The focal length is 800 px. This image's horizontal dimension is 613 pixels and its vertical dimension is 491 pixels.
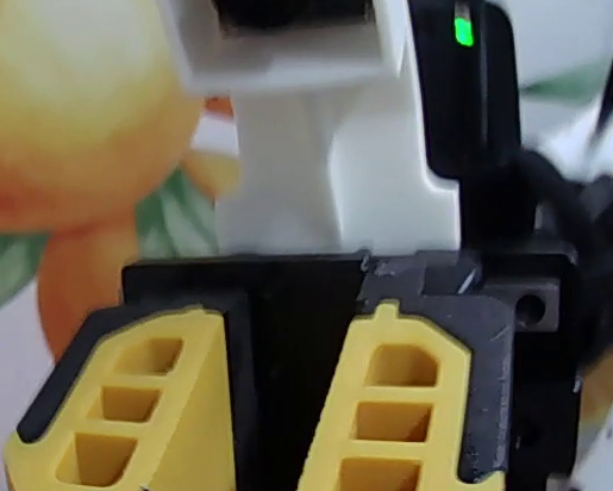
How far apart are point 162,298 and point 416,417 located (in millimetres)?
60

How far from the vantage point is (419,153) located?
15.8 cm

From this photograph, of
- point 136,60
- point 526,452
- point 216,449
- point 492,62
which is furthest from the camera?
point 136,60

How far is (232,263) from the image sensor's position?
5.94 inches

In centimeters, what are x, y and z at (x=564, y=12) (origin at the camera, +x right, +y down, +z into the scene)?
(22.8, -19.8, 63.8)

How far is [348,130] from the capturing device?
15.3cm

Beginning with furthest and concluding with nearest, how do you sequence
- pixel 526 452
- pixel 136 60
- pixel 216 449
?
pixel 136 60, pixel 526 452, pixel 216 449

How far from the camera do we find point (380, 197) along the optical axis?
160mm

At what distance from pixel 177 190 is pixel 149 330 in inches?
21.23

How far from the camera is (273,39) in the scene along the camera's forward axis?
13.1 cm

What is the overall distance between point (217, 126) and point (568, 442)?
0.534 metres

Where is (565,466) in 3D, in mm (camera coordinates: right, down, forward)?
(52, 41, 146)

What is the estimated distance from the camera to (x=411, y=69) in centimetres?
14.9

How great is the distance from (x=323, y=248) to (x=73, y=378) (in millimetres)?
60

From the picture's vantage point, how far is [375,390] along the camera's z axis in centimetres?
11.1

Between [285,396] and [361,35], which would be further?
[285,396]

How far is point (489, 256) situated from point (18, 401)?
2.128 feet

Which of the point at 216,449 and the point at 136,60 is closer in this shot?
the point at 216,449

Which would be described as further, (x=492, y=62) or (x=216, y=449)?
(x=492, y=62)

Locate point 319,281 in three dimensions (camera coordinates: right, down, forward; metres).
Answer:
(0.002, 0.007, 0.147)

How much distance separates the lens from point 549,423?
0.476 ft

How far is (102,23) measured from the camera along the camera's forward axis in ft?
2.015

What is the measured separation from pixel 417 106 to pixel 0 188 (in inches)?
22.35
